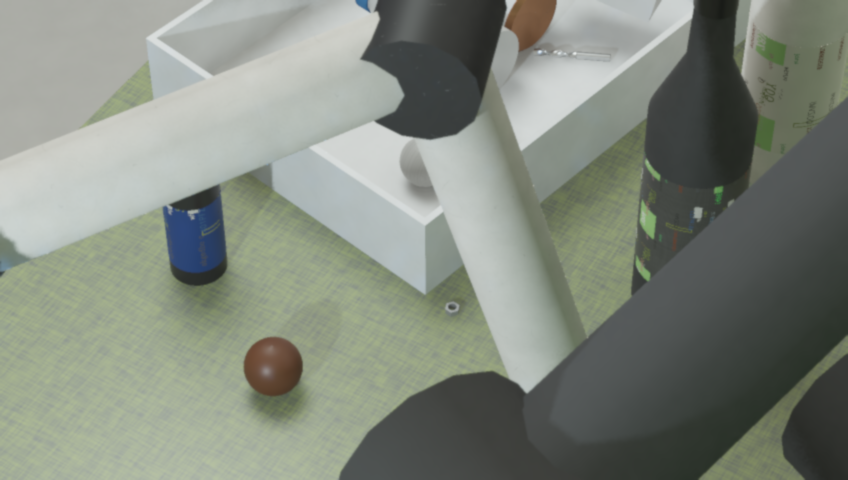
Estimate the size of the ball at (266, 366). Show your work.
True size ≈ 4.2 cm
Endpoints: (243, 366), (302, 366)
Apparent size = 302 − 243 = 59 px
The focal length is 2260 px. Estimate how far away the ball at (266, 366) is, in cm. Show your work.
Depth = focal length × true size / apparent size = 2260 × 4.2 / 59 = 160.9 cm
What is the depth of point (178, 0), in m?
3.228
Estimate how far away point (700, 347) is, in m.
1.023
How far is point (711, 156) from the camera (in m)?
1.537
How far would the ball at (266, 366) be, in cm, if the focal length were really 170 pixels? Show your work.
Depth = focal length × true size / apparent size = 170 × 4.2 / 59 = 12.1 cm
